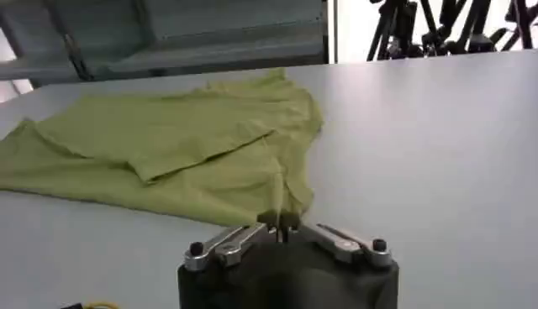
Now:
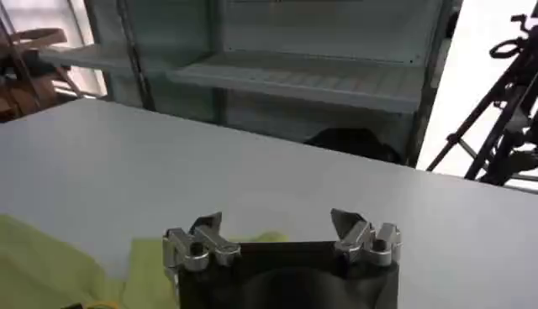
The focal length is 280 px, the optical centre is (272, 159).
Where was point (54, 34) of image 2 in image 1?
out of view
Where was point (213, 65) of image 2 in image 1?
[149, 52]
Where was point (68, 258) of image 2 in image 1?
[93, 144]
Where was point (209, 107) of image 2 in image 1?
hidden
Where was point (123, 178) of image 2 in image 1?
[109, 112]
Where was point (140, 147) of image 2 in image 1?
[113, 97]
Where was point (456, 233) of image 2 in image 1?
[323, 81]
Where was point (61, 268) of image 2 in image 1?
[92, 147]
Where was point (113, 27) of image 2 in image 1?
[35, 39]
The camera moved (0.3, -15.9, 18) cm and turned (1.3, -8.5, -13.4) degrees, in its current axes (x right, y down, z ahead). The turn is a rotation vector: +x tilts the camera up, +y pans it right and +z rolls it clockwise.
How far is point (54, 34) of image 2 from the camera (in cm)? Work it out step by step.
Match in image 1: out of view, so can't triangulate
Estimated depth ≈ 216.9 cm
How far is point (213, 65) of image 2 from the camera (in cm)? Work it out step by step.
Match in image 1: (149, 52)
Lens distortion: small
With the camera's turn undone = (149, 52) rotated by (-1.3, 8.5, 13.4) degrees = (222, 44)
Parallax in y = 44 − 65 = -21 px
Pixels from centre = 44 − 159 = -115 px
Depth = (focal length × move down − pixels from centre × move ahead) ÷ parallax = (280 × (-15.9) − (-115) × 18) ÷ (-21) = (-4452 − (-2070)) ÷ (-21) = -2382 ÷ (-21) = 113.4 cm
